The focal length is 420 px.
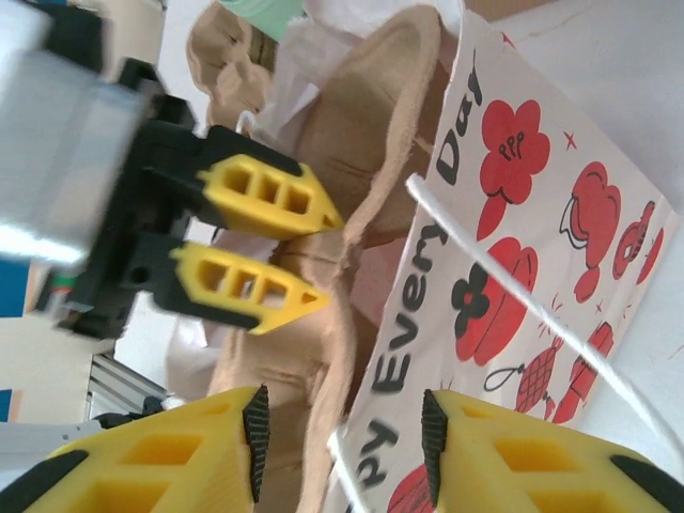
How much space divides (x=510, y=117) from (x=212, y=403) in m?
0.134

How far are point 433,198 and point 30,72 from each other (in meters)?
0.105

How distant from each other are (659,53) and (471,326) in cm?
30.4

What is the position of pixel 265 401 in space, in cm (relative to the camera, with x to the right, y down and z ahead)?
(-1.6, 3.1, 9.1)

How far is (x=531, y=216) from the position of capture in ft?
0.567

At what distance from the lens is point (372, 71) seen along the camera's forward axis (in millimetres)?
183

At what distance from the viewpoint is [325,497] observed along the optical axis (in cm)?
12.3

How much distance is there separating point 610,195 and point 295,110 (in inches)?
6.49

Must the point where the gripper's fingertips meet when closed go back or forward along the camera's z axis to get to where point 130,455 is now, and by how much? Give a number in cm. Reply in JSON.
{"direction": "back", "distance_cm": 2.9}

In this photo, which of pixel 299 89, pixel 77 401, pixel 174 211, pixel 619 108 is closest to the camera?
pixel 174 211

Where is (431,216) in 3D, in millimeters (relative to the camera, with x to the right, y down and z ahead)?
(28, -12, 130)

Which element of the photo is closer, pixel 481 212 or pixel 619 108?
pixel 481 212

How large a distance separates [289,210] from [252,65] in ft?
1.155

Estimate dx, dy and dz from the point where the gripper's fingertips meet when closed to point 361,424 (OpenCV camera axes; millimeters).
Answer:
(5, 17, 33)

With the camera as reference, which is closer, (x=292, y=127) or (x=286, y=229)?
(x=286, y=229)

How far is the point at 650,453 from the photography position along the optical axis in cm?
29.9

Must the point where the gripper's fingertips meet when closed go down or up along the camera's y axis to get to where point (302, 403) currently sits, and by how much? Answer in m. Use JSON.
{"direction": "down", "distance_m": 0.034}

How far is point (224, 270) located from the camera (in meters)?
0.156

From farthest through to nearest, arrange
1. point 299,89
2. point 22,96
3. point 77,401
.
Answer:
1. point 77,401
2. point 299,89
3. point 22,96

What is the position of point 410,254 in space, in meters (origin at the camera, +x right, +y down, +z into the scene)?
(0.022, -0.001, 0.129)

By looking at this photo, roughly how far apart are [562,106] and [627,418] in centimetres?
25.9

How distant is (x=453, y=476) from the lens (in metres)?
0.071

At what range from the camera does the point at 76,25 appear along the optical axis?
0.096 m

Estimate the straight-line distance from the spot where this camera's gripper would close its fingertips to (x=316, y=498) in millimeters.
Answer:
50

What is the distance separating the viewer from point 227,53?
53.4 centimetres

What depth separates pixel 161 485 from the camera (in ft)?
0.187
